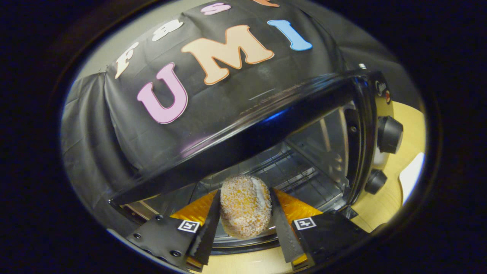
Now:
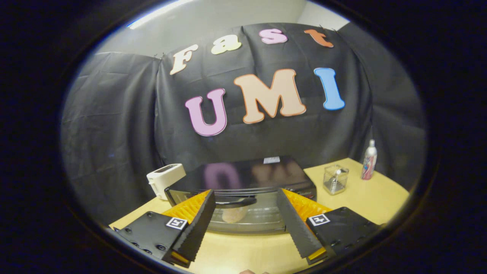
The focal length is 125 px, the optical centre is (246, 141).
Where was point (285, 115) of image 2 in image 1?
[252, 63]
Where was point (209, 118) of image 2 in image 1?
[166, 100]
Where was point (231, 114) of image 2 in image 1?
[189, 84]
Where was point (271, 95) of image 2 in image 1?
[229, 49]
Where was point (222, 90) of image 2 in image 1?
[171, 64]
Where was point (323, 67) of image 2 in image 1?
[275, 19]
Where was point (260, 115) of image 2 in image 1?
[223, 70]
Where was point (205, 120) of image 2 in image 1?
[163, 105]
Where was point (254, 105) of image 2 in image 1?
[213, 64]
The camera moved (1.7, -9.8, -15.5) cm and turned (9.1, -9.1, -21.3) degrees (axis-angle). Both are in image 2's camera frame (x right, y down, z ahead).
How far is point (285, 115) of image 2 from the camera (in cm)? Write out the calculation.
In image 1: (252, 63)
Lens distortion: too large to triangulate
Estimated depth ~ 63.2 cm
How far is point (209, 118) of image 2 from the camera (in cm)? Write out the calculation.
In image 1: (166, 100)
Lens distortion: too large to triangulate
Estimated depth ~ 71.6 cm
